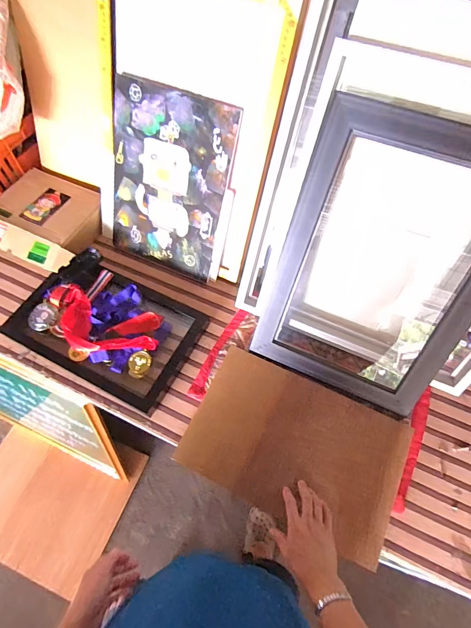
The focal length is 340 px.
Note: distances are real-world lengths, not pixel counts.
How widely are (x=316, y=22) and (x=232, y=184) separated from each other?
30.6cm

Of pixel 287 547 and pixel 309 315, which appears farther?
pixel 309 315

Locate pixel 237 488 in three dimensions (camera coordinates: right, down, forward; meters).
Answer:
(0.004, 0.350, 0.661)

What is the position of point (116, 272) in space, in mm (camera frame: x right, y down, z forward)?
(-301, -102, 856)

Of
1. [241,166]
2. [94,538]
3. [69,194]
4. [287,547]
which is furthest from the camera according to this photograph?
[94,538]

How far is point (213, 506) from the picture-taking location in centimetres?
129.9

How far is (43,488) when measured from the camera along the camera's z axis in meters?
1.298

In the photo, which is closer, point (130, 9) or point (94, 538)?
point (130, 9)

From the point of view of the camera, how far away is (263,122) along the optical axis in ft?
2.233

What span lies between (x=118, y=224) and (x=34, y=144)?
390mm

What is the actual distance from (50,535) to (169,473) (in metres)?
0.470

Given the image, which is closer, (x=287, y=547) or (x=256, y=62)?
(x=287, y=547)

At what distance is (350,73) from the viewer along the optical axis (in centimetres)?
56.1

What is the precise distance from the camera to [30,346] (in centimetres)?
79.3

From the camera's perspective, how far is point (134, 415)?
0.718 metres

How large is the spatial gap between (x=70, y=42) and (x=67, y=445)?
4.073 ft

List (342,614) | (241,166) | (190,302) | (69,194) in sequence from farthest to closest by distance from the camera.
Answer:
(69,194) > (190,302) > (241,166) > (342,614)

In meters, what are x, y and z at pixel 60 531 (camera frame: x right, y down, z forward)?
(-0.652, 0.813, 1.231)

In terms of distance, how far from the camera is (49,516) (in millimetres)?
1254

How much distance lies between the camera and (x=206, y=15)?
63.1 centimetres

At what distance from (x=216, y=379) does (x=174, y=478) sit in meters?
0.801

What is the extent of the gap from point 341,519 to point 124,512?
3.207ft

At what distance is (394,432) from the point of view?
2.174 feet
